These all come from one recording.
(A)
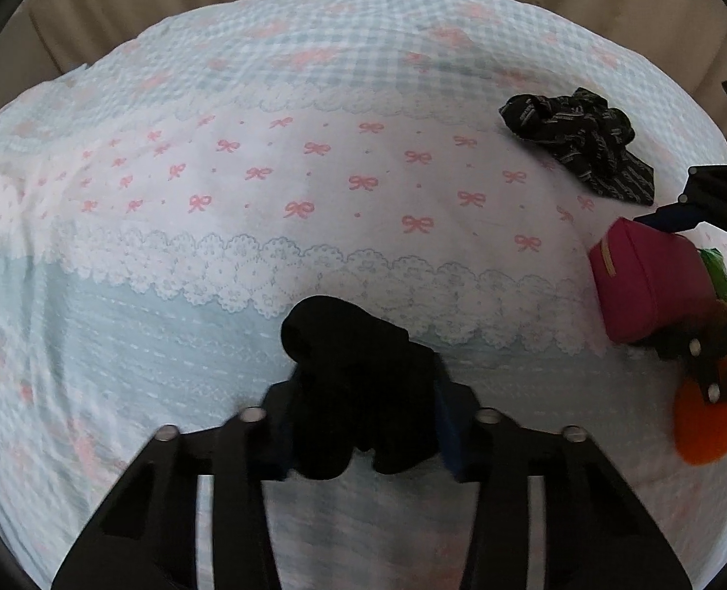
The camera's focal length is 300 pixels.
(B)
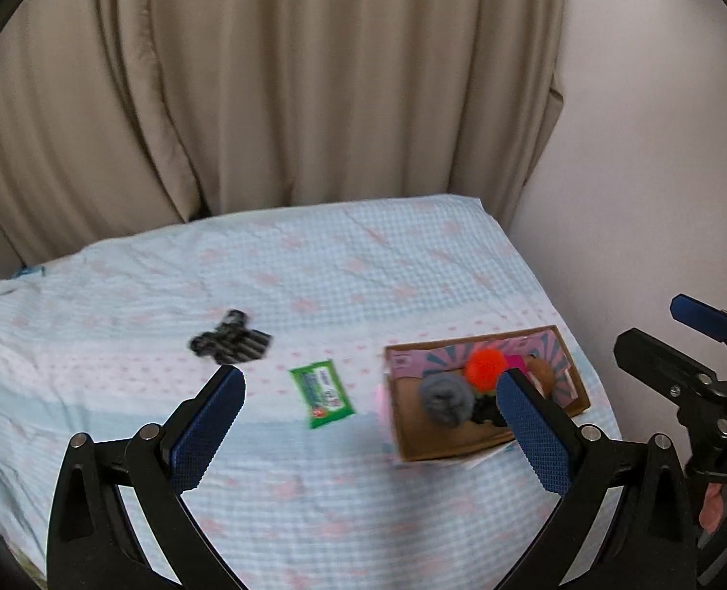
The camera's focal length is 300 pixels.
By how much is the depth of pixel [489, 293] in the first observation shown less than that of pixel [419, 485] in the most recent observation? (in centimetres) 25.6
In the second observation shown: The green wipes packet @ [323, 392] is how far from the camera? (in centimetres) 45.6
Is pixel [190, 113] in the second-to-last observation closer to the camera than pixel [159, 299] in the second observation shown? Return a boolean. True
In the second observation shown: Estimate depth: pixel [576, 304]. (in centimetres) 67.3
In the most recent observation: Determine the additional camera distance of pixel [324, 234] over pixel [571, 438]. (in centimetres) 61.9
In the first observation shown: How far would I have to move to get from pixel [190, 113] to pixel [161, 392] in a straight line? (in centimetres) 19.6
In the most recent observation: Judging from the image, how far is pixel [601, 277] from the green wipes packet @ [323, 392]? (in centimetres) 69.3
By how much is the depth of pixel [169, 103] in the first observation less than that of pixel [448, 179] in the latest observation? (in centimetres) 69.5
